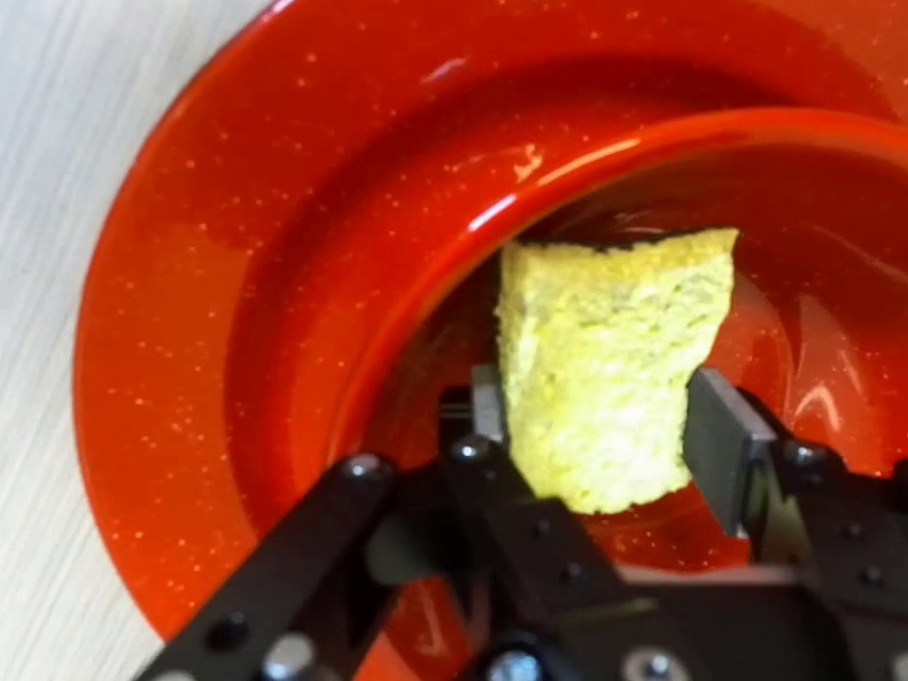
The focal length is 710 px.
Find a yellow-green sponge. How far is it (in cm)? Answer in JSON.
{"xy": [613, 361], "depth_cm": 15.8}
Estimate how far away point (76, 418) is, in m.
0.168
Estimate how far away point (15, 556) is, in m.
0.206
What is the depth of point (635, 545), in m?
0.208
